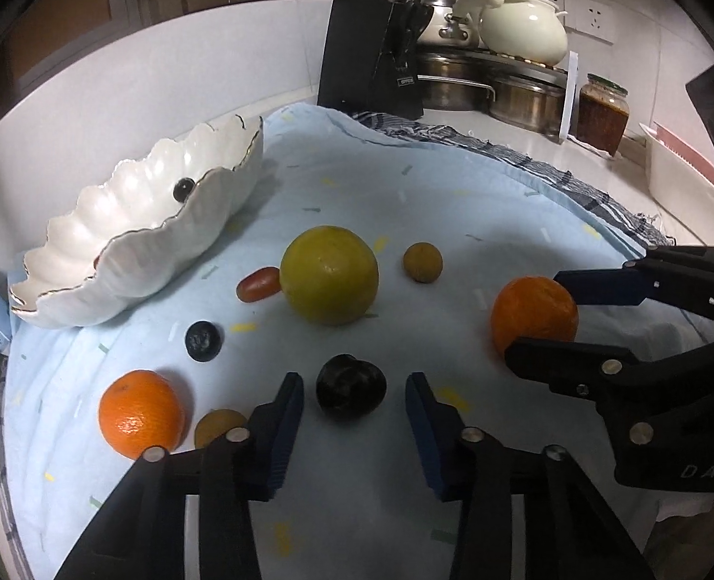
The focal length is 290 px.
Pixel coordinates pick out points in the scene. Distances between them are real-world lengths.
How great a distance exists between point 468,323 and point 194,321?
16.0 cm

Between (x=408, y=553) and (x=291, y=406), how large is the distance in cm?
7.4

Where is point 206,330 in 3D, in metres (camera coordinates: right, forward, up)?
(-0.081, 0.142, -0.021)

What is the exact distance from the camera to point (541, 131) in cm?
39.2

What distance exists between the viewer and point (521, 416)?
4.19 inches

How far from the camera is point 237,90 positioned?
1.158 feet

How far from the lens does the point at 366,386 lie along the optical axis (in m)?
0.108

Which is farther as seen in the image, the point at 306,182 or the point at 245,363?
the point at 306,182

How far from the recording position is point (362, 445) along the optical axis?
0.108 m

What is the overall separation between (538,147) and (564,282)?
0.340 meters

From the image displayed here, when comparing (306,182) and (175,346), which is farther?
(306,182)

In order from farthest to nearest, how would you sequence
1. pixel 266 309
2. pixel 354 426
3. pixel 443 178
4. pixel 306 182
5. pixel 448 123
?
pixel 448 123 > pixel 306 182 > pixel 443 178 > pixel 266 309 > pixel 354 426

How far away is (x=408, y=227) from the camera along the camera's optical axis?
19.9 cm

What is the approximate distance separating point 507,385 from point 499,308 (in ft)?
0.118

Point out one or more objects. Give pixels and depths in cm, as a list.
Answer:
- smooth dark plum [351, 386]: 10.8 cm

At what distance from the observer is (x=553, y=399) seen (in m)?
0.108

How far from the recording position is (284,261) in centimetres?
13.5

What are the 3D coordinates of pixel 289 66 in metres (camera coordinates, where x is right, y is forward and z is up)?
(-0.114, 0.390, 0.390)
